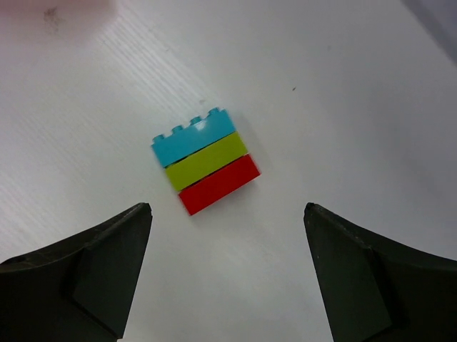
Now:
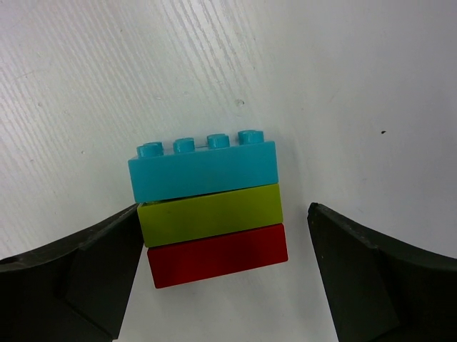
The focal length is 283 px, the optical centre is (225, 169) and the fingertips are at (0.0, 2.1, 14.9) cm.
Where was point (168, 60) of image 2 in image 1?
[153, 92]
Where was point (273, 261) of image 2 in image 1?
[252, 177]
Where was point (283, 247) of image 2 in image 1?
[254, 167]
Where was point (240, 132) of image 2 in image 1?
[206, 113]
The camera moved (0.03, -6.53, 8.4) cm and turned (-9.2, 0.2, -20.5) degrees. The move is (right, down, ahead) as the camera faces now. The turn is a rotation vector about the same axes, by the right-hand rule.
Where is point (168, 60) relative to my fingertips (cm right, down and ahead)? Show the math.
In image 1: (153, 92)
Lens distortion: small
Corrected for the turn = (153, 92) rotated by (9.2, -0.2, 20.5) degrees = (189, 19)
Shift in y = 19 - 60 = -41 px
Pixels from centre = 19 - 169 = -150 px
Depth = (focal length · move down - pixels from centre · move ahead) / shift = (283 · (-6.53) - (-150) · 8.4) / (-41) = (-1847.99 - (-1260)) / (-41) = -587.99 / (-41) = 14.3 cm
Right of the camera = (x - centre x) · depth / focal length = (168 - 225) · 14.3 / 283 = -2.9 cm
Down from the camera = (y - centre y) · depth / focal length = (60 - 169) · 14.3 / 283 = -5.5 cm
Offset = (right, down, depth) - fingertips = (-2.9, -5.5, 14.3) - (0.0, 2.1, 14.9) = (-2.9, -7.6, -0.6) cm
Between the fingers? no
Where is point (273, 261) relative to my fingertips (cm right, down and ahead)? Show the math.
In image 1: (252, 177)
Lens distortion: small
Corrected for the turn = (252, 177) rotated by (9.2, -0.2, 20.5) degrees = (255, 141)
Shift in y = 141 - 261 = -120 px
Pixels from centre = 141 - 169 = -28 px
Depth = (focal length · move down - pixels from centre · move ahead) / shift = (283 · (-6.53) - (-28) · 8.4) / (-120) = (-1847.99 - (-235.2)) / (-120) = -1612.79 / (-120) = 13.4 cm
Right of the camera = (x - centre x) · depth / focal length = (273 - 225) · 13.4 / 283 = 2.3 cm
Down from the camera = (y - centre y) · depth / focal length = (261 - 169) · 13.4 / 283 = 4.4 cm
Offset = (right, down, depth) - fingertips = (2.3, 4.4, 13.4) - (0.0, 2.1, 14.9) = (2.3, 2.3, -1.5) cm
Between the fingers? maybe
